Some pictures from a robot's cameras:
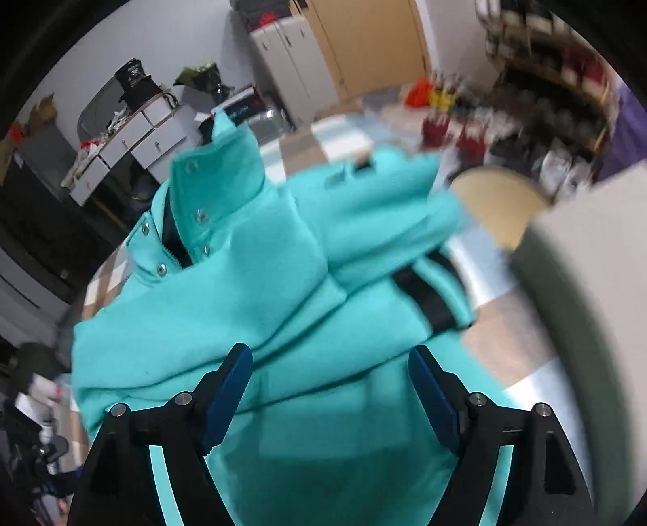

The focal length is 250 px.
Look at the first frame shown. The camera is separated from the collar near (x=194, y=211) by 8 inches.
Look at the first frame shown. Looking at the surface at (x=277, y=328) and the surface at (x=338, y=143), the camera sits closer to the surface at (x=277, y=328).
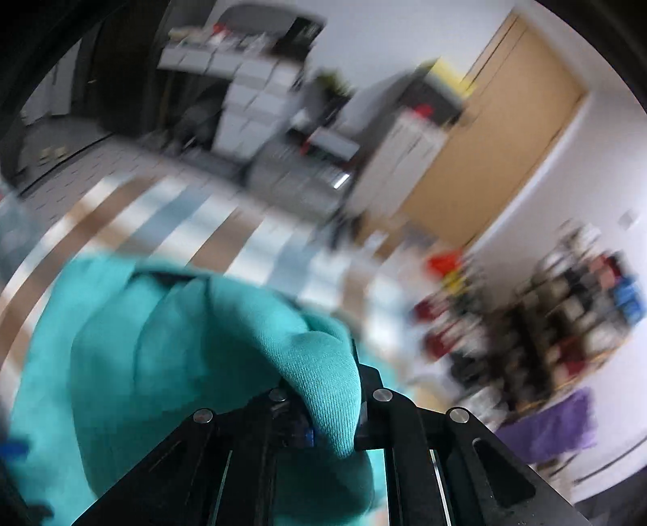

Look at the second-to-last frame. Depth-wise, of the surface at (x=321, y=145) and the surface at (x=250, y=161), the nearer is the surface at (x=250, y=161).
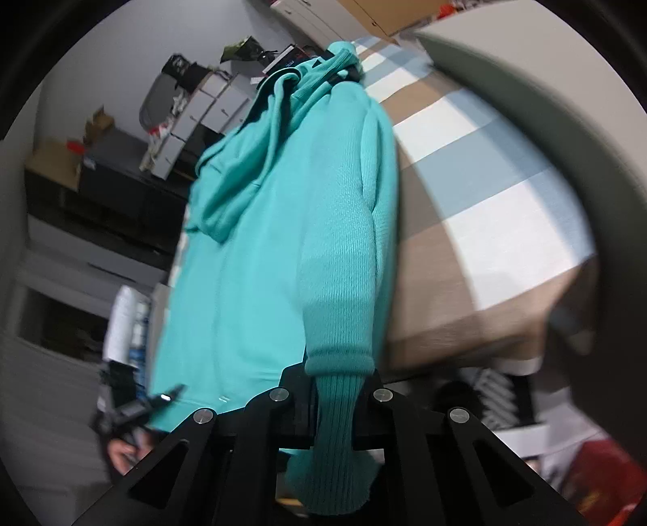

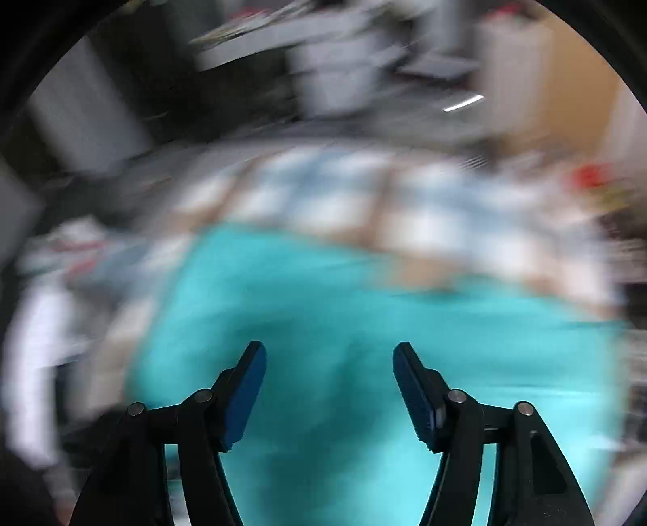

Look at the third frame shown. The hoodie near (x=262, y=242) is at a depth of 9 inches.
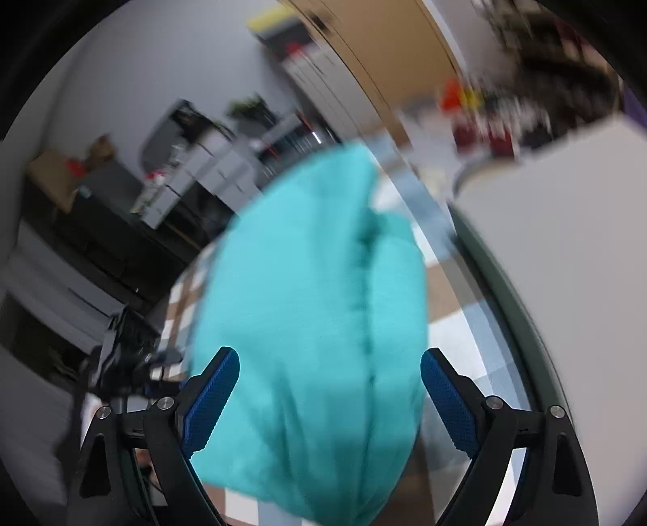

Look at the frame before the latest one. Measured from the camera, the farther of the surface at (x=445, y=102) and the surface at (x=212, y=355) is the surface at (x=445, y=102).
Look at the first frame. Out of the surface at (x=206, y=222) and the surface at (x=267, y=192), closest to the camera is the surface at (x=206, y=222).
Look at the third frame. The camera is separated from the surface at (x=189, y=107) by 43 inches.
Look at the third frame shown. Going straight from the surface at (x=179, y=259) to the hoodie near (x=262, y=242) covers 19 inches.
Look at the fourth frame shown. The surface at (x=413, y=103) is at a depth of 30 inches.
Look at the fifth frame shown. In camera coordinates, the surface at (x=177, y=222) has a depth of 67 inches.
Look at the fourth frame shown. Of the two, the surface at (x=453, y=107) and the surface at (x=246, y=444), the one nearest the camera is the surface at (x=246, y=444).
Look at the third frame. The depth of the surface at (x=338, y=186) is 5 inches.
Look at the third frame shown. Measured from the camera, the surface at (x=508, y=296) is 4 inches away.
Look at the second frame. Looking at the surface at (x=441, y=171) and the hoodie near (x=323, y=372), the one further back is the surface at (x=441, y=171).
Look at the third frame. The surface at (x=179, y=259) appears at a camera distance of 23 inches.
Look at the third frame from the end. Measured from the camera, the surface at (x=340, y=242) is 4 inches away.
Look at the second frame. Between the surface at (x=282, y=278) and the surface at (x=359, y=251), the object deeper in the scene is the surface at (x=359, y=251).
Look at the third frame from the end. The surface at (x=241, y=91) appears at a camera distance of 43 inches.
